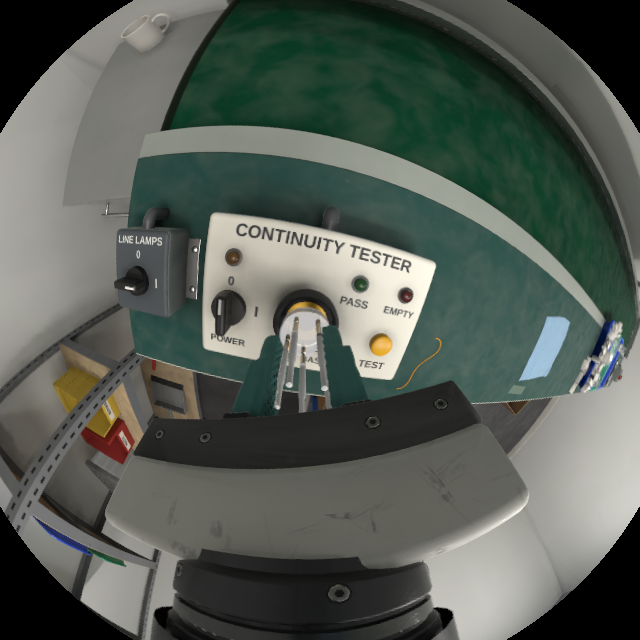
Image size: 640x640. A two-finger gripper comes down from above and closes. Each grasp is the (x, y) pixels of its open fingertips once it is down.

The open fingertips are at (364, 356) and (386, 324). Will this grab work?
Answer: Yes

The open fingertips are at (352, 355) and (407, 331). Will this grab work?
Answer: Yes

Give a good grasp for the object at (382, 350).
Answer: [[360, 354], [399, 331]]

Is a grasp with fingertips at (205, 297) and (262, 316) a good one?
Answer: Yes

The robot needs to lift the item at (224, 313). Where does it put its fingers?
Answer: [[211, 306], [256, 313]]

